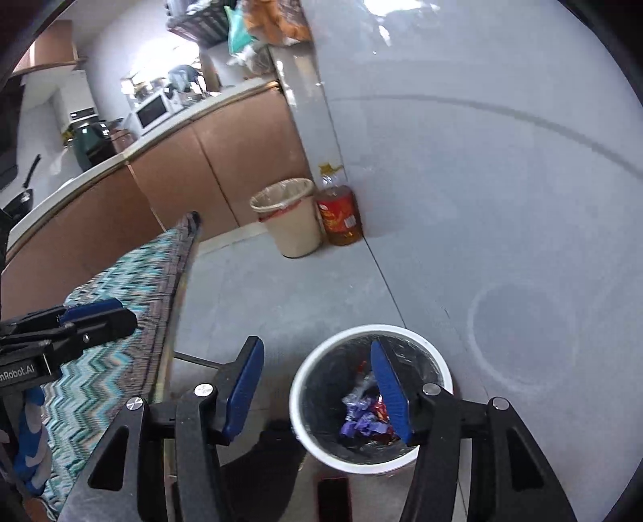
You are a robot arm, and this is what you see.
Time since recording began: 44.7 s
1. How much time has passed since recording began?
44.7 seconds have passed since recording began.
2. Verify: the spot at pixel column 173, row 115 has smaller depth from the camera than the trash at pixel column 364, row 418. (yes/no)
no
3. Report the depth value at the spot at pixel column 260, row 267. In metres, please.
1.135 m
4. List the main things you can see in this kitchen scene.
Gripper jaws, two bins, bottle, patterned fabric, cabinets, counter, microwave
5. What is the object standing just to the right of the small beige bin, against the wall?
A bottle of amber liquid with a red label
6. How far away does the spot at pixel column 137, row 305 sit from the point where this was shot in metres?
0.307 m
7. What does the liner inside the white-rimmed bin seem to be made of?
It seems to be made of thin, dark plastic.
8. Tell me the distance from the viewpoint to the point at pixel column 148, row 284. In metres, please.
0.342 m
